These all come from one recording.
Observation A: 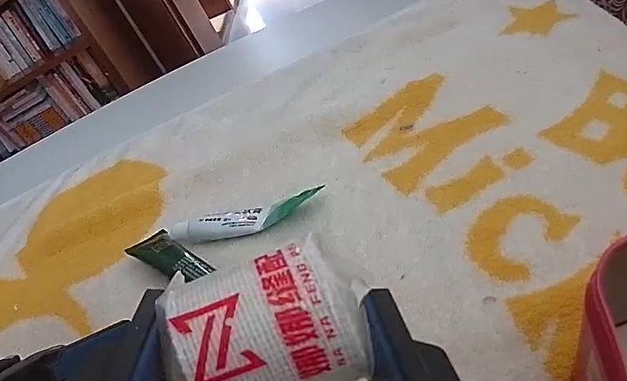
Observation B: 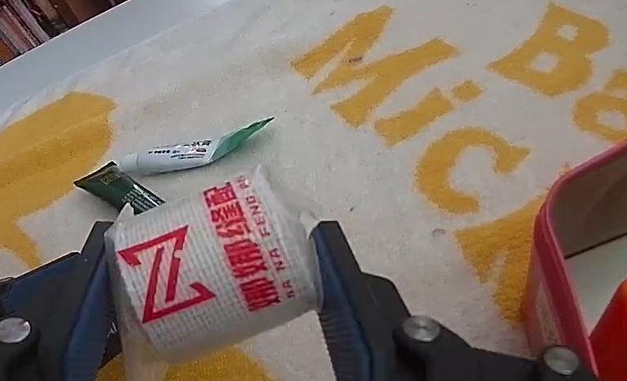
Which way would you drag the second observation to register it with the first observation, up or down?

down

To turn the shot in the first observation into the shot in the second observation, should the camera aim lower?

yes

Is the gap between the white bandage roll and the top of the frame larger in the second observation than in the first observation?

no

